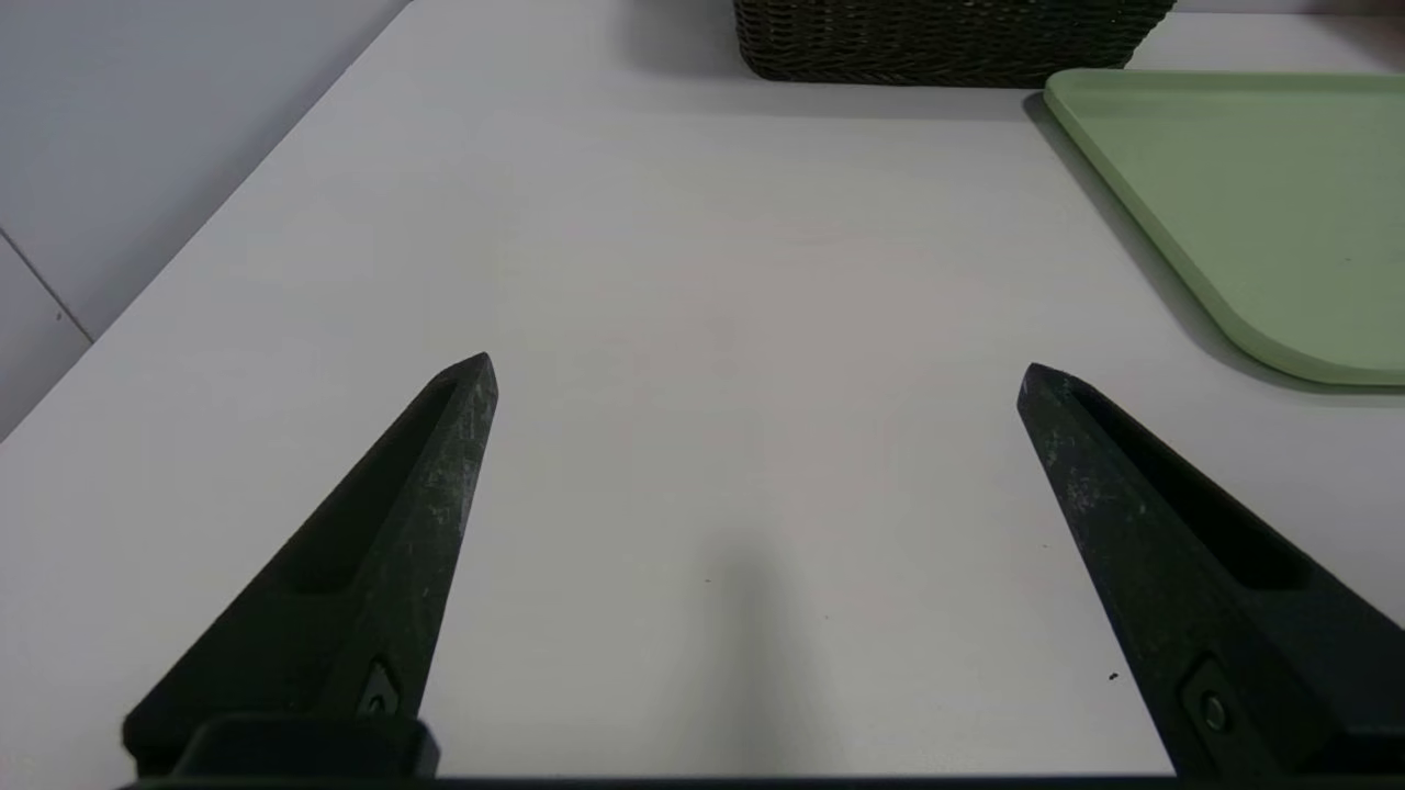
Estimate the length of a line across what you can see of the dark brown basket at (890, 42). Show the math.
Physical span ≈ 23.4 cm
Opposite edges: (740, 43), (1137, 43)
Span in the image = 1137 − 740 = 397 px
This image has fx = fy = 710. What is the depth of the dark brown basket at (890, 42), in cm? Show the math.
Depth = focal length × physical span / span in the image = 710 × 23.4 / 397 = 41.8 cm
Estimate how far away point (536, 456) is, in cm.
22.4
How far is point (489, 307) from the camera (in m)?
0.28
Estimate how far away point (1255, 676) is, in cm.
6.9
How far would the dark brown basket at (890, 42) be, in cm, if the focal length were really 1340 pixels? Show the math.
Depth = focal length × physical span / span in the image = 1340 × 23.4 / 397 = 79.0 cm
